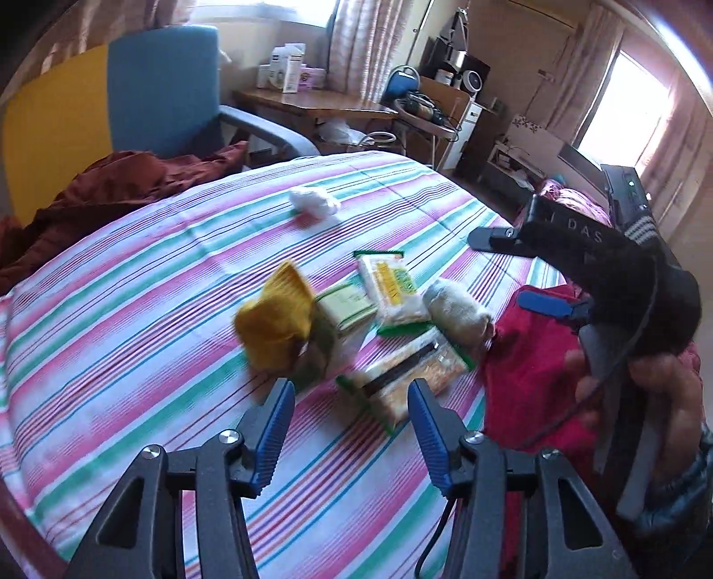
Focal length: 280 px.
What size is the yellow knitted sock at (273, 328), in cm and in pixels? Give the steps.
True size: about 6.8 cm
Endpoints: (247, 357), (311, 289)
Size in the image = sqrt((311 - 247)^2 + (357 - 289)^2) = 93 px
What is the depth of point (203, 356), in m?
0.202
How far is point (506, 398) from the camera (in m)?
0.224
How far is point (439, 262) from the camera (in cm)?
35.2
